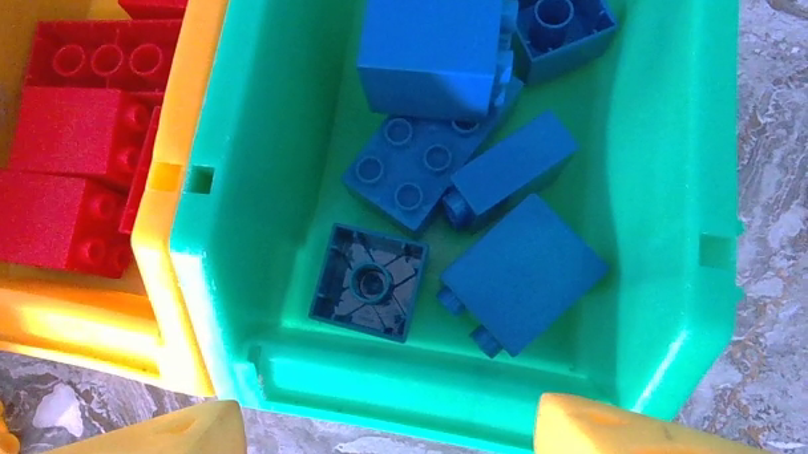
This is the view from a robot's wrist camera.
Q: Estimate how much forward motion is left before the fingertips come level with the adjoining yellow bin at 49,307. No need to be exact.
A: 6 cm
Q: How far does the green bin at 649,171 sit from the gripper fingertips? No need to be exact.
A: 9 cm
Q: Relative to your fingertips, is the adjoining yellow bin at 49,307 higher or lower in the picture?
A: higher
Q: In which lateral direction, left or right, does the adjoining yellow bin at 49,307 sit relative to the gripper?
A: left
